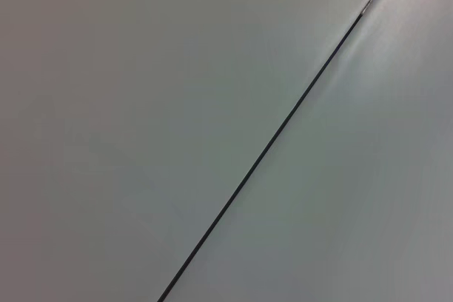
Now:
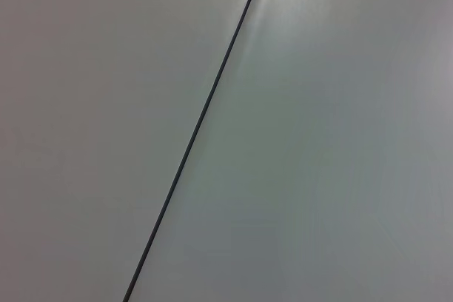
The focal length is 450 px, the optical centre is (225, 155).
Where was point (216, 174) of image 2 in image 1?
[279, 189]
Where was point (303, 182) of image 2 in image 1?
[362, 219]
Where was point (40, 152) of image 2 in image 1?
[128, 130]
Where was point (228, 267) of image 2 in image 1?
[270, 280]
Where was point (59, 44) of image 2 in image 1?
[166, 38]
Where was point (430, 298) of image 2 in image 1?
out of view
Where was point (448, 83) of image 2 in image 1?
out of view
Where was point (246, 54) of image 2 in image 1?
[332, 85]
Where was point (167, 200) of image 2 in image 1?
[228, 202]
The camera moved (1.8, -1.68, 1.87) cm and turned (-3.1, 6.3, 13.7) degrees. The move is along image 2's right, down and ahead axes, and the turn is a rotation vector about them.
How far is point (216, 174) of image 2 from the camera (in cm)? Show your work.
Match in image 1: (279, 189)
Lens distortion: small
Without the rotation = (279, 189) rotated by (3.1, -6.3, -13.7) degrees = (233, 157)
Shift in x = 233 − 216 = 17 px
Pixels from centre = 233 − 225 = 8 px
Depth = (focal length × move right − pixels from centre × move ahead) ÷ shift = (450 × 1.8 − 8 × 1.87) ÷ 17 = (810 − 14.96) ÷ 17 = 795.04 ÷ 17 = 46.8 cm
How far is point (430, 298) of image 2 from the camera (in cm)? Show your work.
Match in image 1: out of view, so can't triangulate
Estimated depth ≈ 44.7 cm
